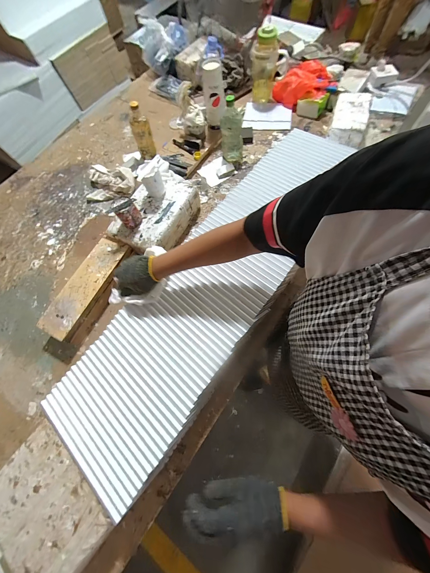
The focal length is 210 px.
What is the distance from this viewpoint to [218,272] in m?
0.566

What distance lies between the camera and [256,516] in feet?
1.095

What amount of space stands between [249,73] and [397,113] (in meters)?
0.664

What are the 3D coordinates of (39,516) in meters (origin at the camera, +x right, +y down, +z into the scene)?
(-0.341, 0.447, 0.415)

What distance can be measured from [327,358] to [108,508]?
1.630 ft

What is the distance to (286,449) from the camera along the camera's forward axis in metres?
1.143

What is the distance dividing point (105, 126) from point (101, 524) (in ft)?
4.448

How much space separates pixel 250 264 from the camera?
1.859 ft

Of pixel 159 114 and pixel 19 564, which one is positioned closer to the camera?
pixel 19 564

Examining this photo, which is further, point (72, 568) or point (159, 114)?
point (159, 114)

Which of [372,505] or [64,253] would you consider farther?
[64,253]

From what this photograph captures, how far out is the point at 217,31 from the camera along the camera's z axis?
1147 mm

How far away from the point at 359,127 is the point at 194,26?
3.543 feet

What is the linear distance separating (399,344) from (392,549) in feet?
1.110

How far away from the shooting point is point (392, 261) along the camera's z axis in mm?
205

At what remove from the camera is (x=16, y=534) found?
1.340 feet

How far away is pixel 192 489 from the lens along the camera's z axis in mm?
1053

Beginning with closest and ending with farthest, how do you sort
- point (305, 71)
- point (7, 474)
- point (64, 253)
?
1. point (7, 474)
2. point (64, 253)
3. point (305, 71)

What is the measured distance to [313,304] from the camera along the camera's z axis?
12.14 inches

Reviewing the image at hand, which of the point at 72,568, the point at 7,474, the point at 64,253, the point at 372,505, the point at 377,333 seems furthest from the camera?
the point at 64,253

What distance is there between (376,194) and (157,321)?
48.4 centimetres

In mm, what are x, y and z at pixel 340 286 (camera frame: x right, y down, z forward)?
(155, -1, 265)

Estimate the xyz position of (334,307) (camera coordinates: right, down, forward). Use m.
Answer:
(0.150, 0.026, 0.268)
